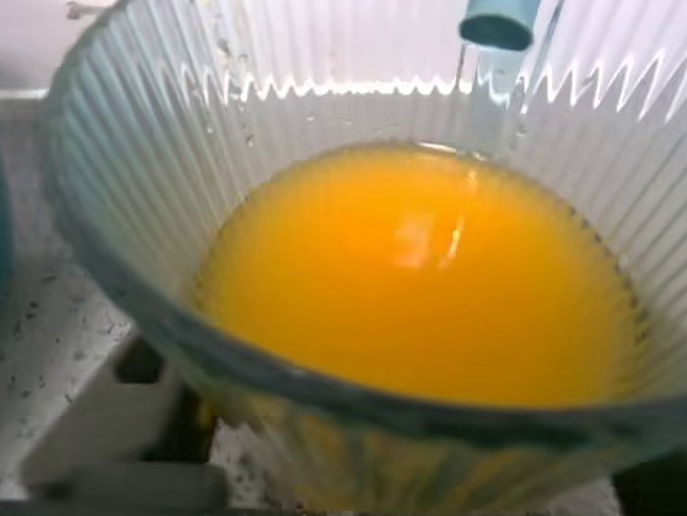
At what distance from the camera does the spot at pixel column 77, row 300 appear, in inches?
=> The spot at pixel column 77, row 300 sits about 6 inches away.
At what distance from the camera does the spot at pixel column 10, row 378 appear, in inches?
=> The spot at pixel column 10, row 378 sits about 6 inches away.
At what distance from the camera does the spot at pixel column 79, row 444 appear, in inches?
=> The spot at pixel column 79, row 444 sits about 3 inches away.
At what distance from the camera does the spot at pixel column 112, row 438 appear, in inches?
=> The spot at pixel column 112, row 438 sits about 3 inches away.
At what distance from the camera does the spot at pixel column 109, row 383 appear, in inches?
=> The spot at pixel column 109, row 383 sits about 3 inches away.
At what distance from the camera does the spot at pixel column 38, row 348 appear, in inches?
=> The spot at pixel column 38, row 348 sits about 6 inches away.
